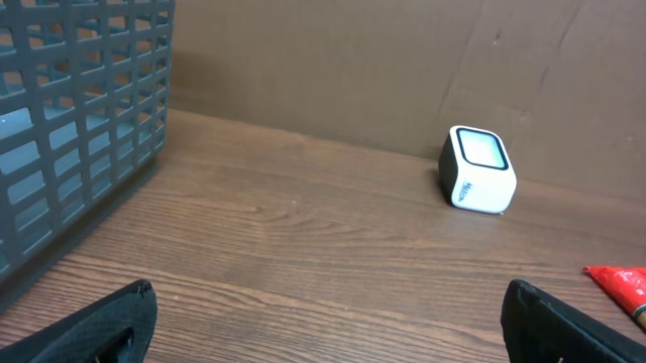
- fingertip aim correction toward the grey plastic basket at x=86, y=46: Left by 6.7 inches / up by 2.3 inches
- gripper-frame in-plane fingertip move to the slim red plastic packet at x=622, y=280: Right by 13.2 inches / down by 7.4 inches
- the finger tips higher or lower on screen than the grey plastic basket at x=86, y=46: Lower
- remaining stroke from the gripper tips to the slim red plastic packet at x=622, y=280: 8.2 inches
